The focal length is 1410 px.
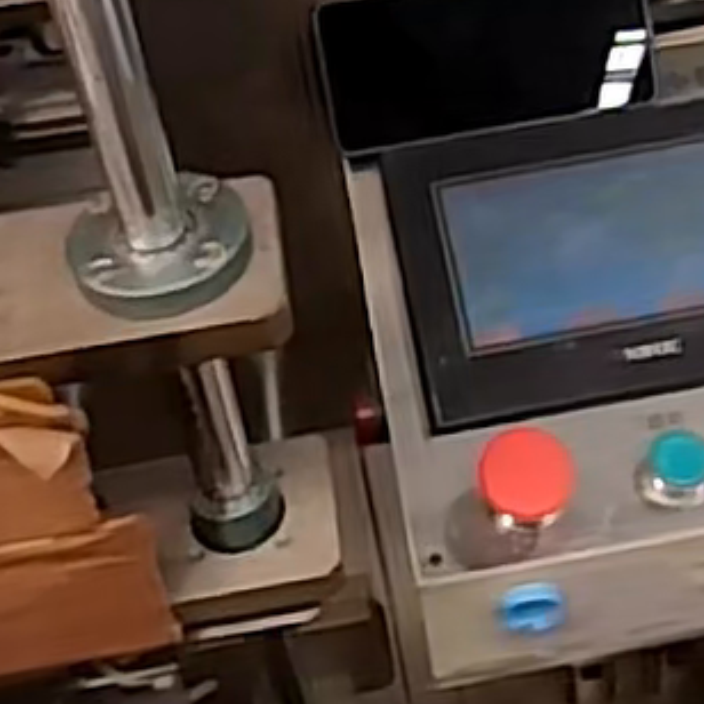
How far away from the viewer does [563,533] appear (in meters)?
0.599

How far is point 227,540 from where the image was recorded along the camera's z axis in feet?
1.707

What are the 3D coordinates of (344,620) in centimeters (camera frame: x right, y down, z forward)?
(-0.3, 12.7, 68.9)

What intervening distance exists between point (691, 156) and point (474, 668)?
260 mm

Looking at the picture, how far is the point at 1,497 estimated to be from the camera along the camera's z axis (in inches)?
17.72

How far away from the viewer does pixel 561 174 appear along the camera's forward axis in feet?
2.137

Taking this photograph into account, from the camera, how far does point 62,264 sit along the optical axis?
435 mm

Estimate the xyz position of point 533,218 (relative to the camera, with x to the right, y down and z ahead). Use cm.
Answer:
(8.3, -6.1, 63.8)

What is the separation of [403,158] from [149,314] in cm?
28.1

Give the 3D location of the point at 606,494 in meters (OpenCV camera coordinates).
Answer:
(0.109, 0.061, 0.603)

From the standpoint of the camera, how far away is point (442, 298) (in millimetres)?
648

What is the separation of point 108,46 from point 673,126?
14.98 inches

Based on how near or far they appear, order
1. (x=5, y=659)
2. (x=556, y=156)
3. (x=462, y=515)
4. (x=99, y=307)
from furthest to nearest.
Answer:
(x=556, y=156) → (x=462, y=515) → (x=5, y=659) → (x=99, y=307)

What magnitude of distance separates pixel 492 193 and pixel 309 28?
0.389 feet

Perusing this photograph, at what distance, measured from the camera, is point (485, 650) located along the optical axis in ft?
2.087

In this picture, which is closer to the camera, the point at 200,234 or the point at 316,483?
the point at 200,234

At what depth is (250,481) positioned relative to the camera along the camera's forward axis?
0.511 m

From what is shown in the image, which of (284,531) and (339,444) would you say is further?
(339,444)

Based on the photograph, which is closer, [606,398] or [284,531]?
[284,531]

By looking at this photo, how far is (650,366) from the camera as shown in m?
0.622

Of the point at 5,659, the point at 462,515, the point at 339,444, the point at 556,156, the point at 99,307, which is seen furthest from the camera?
the point at 339,444

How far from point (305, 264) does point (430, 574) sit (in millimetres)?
246

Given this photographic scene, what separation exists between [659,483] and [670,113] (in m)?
0.193
